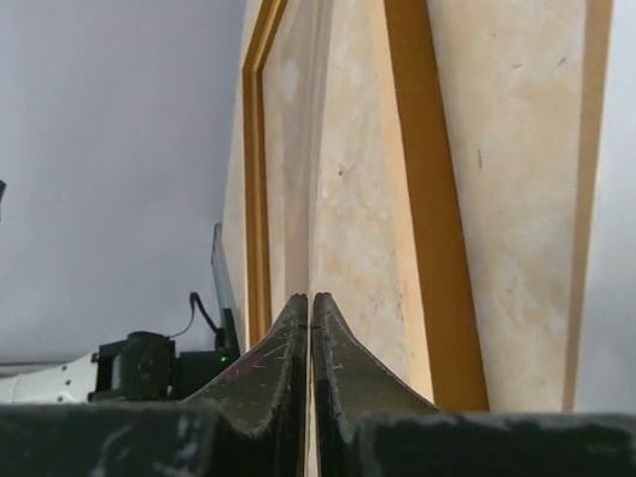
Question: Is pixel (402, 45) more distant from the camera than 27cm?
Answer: No

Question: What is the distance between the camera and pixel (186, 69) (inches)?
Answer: 29.2in

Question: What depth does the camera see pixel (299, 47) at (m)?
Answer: 0.413m

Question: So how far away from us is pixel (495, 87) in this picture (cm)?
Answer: 17.3cm

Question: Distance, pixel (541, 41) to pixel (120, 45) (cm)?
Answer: 67.8cm

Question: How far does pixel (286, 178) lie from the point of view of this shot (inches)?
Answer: 17.3in

